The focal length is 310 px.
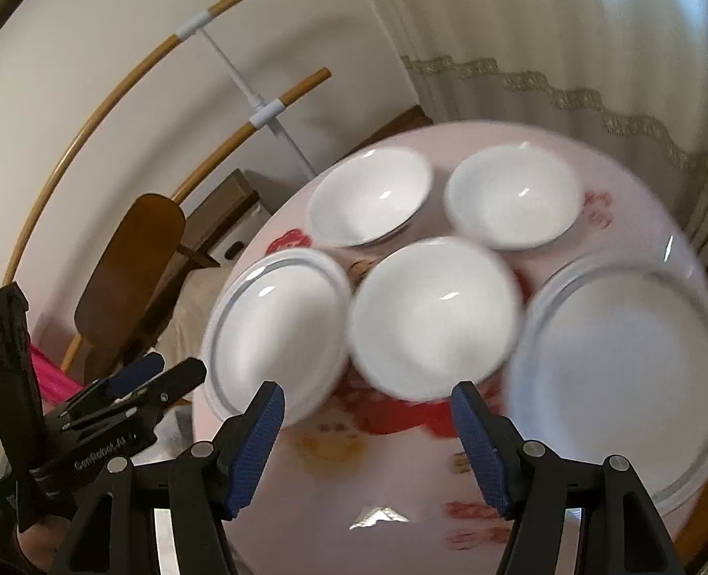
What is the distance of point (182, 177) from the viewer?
1.219 m

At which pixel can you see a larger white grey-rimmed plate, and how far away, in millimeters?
(626, 377), 150 millimeters

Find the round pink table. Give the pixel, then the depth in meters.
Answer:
(372, 545), 0.186 meters

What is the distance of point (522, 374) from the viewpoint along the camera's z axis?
0.175 meters

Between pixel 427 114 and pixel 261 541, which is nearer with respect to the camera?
pixel 261 541

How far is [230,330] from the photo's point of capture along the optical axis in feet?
1.235

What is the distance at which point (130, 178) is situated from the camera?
1071 mm

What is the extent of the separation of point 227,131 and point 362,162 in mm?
1216

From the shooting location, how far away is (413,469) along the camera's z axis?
0.208 metres

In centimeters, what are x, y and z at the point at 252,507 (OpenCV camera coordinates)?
(-10.4, 21.7, 24.4)

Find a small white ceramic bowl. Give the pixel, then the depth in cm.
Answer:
[433, 317], 23.3 cm

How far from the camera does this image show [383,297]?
0.230m

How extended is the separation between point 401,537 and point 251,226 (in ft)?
3.886

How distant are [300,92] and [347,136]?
1.962 feet

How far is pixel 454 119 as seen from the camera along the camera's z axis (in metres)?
1.303

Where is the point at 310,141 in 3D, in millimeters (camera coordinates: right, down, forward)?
(-226, -748, 1473)

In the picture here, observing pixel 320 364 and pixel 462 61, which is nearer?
pixel 320 364

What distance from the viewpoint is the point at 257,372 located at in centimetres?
32.5

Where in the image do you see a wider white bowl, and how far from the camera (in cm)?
[372,199], 32.0 cm

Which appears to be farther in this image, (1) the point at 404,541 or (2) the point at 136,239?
(2) the point at 136,239

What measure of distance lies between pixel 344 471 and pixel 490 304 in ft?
0.586
